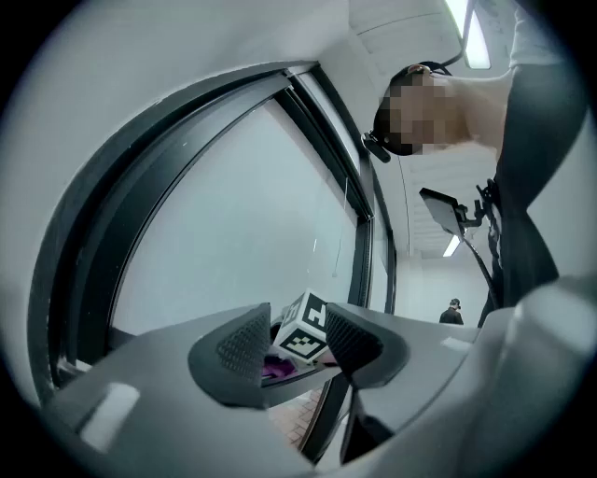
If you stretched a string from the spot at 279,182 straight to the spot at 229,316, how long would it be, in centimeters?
37.4cm
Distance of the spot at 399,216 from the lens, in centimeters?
219.3cm
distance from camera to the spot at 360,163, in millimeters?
1226mm
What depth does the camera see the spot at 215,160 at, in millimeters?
247mm
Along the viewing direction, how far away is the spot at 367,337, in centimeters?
6.5cm
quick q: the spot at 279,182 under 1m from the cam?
yes
